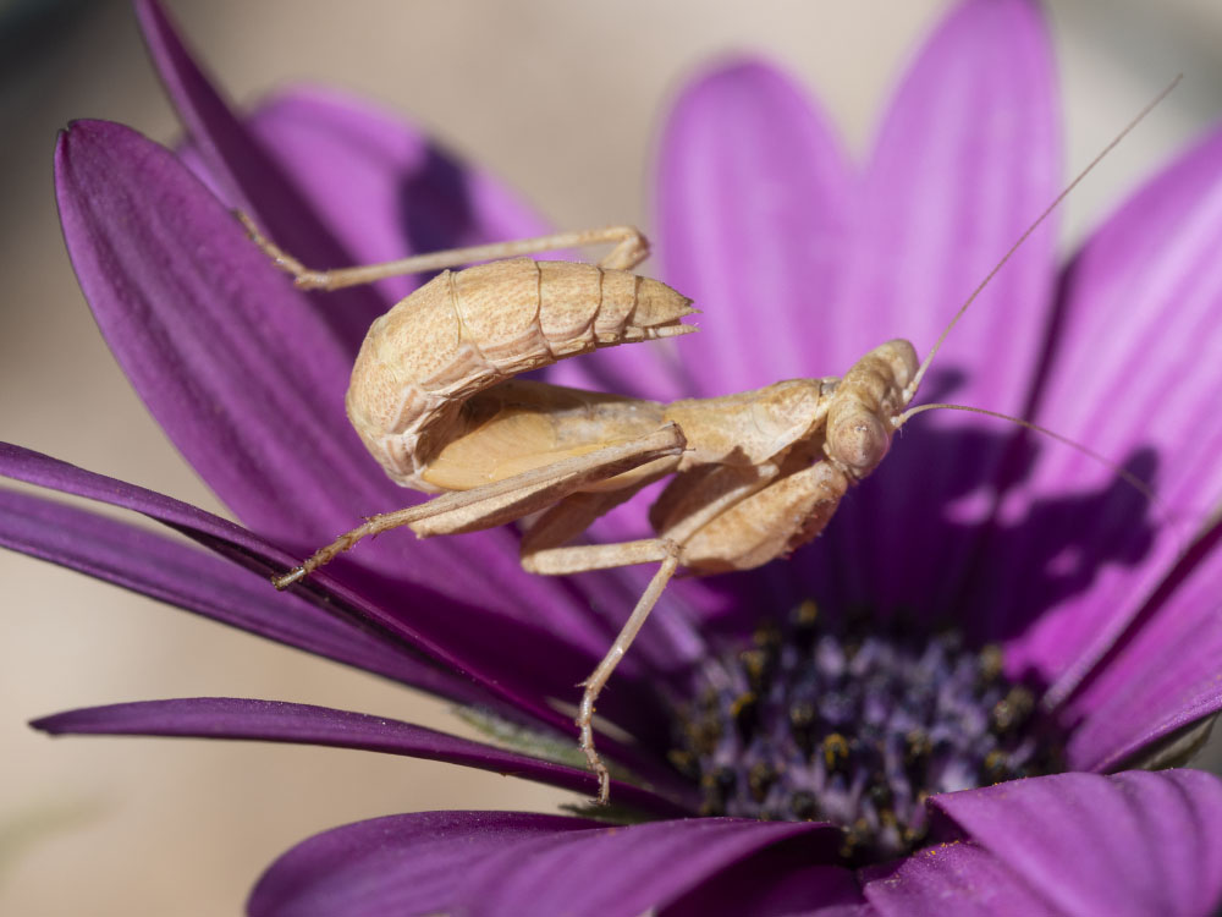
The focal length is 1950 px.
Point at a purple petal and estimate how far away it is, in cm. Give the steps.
Position in the image: (329, 736)
Edge pixels: (36, 721), (686, 810)
Size in the image = sqrt((686 - 36)^2 + (810 - 721)^2) = 656 px
Actual size: about 2.0 cm
Distance from the camera = focal length * actual size / size in the image = 1950 * 2.0 / 656 = 5.9 cm
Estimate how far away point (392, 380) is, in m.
0.066
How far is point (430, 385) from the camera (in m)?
0.066
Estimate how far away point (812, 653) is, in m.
0.086
